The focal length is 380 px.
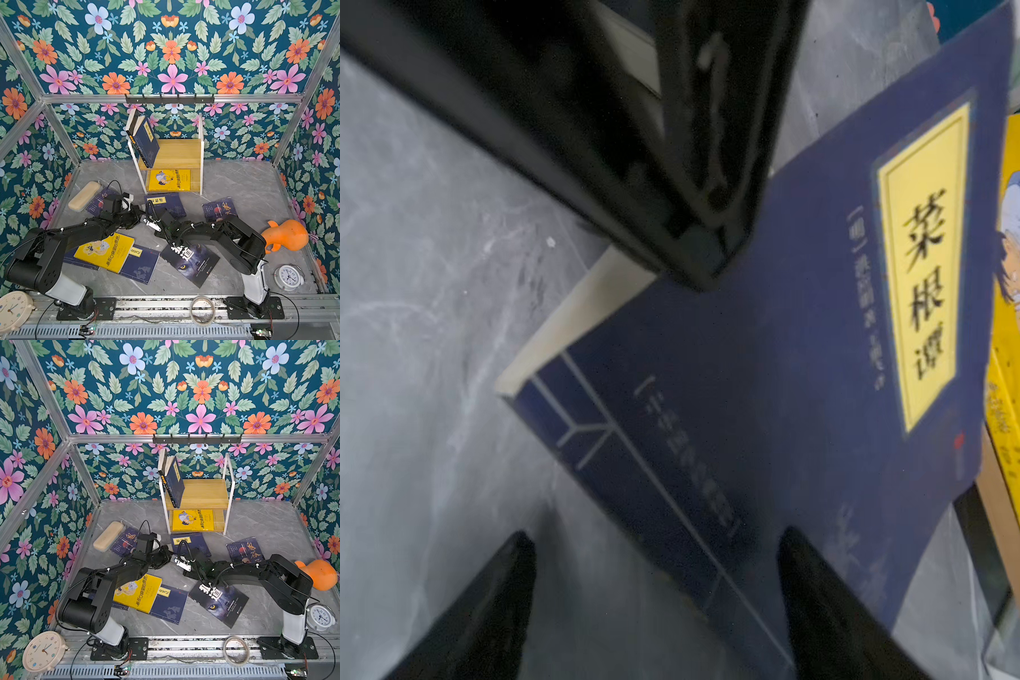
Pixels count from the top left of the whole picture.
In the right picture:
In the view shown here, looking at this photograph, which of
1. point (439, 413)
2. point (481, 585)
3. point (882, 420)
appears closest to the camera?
point (481, 585)

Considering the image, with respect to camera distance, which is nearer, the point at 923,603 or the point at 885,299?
the point at 885,299

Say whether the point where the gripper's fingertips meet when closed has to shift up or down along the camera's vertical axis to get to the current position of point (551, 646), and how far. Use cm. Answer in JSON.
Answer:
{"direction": "down", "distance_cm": 3.2}

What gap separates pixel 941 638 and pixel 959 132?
0.23m

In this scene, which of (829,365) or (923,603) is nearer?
(829,365)

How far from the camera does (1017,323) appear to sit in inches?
7.92

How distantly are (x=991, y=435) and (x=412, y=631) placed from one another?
0.24m

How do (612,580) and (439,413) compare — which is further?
(612,580)

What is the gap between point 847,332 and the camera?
118mm

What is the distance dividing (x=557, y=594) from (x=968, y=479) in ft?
0.61

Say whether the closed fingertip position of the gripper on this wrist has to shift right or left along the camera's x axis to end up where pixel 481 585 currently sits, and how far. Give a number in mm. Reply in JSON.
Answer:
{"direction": "left", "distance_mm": 31}

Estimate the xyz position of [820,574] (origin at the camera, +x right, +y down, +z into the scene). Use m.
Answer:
(0.028, 0.044, 0.081)

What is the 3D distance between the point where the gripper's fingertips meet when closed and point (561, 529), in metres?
0.03

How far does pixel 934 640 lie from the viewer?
0.682 feet

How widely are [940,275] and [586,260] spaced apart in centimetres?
11.9

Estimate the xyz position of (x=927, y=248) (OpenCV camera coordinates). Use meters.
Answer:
(0.077, -0.027, 0.126)

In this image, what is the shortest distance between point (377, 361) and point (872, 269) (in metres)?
0.14

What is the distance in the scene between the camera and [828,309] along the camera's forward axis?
11.0 cm

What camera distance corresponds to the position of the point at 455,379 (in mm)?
101

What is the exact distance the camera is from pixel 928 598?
21.1cm

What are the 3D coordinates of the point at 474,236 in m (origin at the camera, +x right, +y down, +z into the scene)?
(-0.062, -0.029, 0.109)

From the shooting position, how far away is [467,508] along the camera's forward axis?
0.326 ft

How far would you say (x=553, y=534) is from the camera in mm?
110

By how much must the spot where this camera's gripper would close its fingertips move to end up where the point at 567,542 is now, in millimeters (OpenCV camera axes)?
(-25, 9, 17)

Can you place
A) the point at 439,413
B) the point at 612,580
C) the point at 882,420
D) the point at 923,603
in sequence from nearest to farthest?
the point at 439,413, the point at 612,580, the point at 882,420, the point at 923,603

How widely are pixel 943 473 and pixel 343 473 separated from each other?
0.678 feet

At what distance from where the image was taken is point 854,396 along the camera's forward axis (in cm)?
13.0
